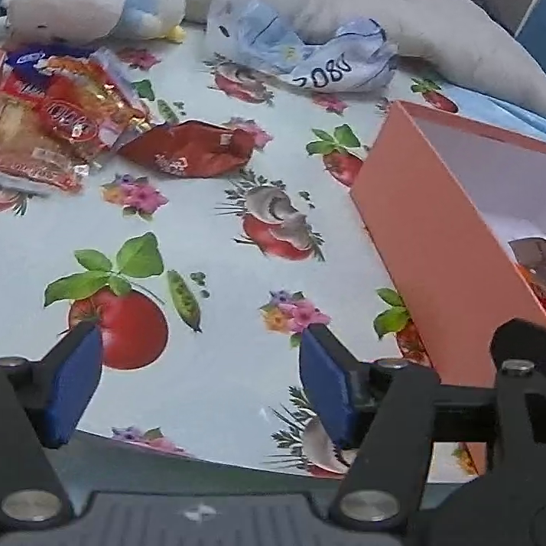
Operator: If you cut the picture in two and binned the half without the dark red packet seen at x=188, y=151, which half, left or right, did you bin?
Robot: right
Operator: To set a cup down as far from the deep pink box seen at x=433, y=212 as possible, which side of the image should it go on, left or right?
Robot: left
Operator: If someone accidentally deleted half the image and the part of the deep pink box seen at x=433, y=212 survived, which half went, left or right?
Robot: left
